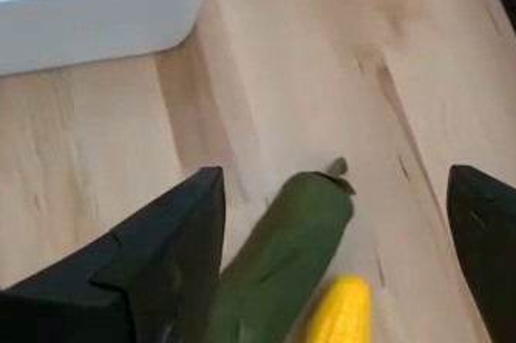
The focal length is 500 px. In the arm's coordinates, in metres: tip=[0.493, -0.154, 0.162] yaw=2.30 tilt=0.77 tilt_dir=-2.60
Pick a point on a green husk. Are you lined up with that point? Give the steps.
Green husk: pixel (285, 264)
Where the gripper would land if lowered vertically: (262, 255)
Offset right in the image ≈ 0.010 m
Offset up in the image ≈ -0.004 m
Image right, in the arm's axes = (cos(yaw), sin(yaw)) = (cos(2.30), sin(2.30)) = (-0.666, 0.746)
Image up, in the arm's axes = (-sin(yaw), cos(yaw)) = (-0.746, -0.666)
Move = offset right × image right + offset up × image up = 0.010 × (-0.666, 0.746) + (-0.004) × (-0.746, -0.666) = (-0.004, 0.010) m
Goal = tip + move = (0.493, -0.154) + (-0.004, 0.010) = (0.489, -0.144) m
Length of the move = √((-0.004)² + 0.010²) = 0.011 m
Lined up (within 0.02 m)? 0.011 < 0.02, so yes
